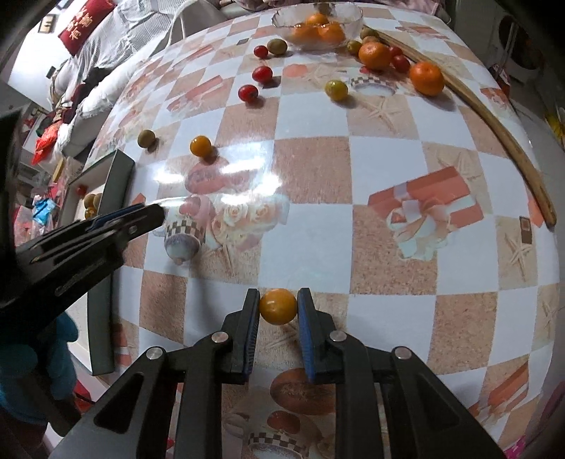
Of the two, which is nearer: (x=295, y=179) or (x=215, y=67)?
(x=295, y=179)

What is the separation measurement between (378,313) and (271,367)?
8.6 centimetres

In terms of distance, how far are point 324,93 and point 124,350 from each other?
361 mm

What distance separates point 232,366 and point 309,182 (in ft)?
0.46

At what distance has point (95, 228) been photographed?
0.403 ft

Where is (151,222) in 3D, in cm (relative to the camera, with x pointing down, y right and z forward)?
(-1.4, -9.7, 14.7)

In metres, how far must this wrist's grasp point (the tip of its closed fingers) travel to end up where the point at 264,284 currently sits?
0.03

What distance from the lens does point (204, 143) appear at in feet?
0.61

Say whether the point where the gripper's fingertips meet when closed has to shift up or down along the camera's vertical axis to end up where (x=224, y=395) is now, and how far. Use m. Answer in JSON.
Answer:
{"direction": "down", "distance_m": 0.093}

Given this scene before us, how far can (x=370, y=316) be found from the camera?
0.13m

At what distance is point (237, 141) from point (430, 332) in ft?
0.76

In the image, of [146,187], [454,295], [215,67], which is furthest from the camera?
[215,67]

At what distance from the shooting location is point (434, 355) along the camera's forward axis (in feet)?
0.36

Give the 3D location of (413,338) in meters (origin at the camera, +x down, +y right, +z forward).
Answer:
(0.068, 0.095, 0.119)

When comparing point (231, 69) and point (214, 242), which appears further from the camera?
point (231, 69)

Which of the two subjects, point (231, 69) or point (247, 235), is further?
point (231, 69)

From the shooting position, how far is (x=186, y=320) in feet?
0.56

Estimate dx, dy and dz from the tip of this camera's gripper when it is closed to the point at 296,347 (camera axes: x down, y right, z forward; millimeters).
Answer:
(39, 13, 11)

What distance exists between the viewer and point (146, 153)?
24.0 cm

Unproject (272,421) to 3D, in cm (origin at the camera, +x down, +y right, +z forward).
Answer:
(14.3, -0.3, 12.8)

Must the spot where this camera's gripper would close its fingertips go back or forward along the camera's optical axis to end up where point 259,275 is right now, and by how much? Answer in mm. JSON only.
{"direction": "forward", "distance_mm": 31}

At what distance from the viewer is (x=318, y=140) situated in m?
0.17

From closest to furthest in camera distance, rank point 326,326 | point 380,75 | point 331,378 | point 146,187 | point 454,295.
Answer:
point 331,378
point 326,326
point 454,295
point 380,75
point 146,187

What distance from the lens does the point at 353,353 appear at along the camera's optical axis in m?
0.06

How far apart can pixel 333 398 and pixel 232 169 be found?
207 mm

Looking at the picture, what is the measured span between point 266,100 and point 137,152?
0.20m

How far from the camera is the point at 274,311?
0.362 ft
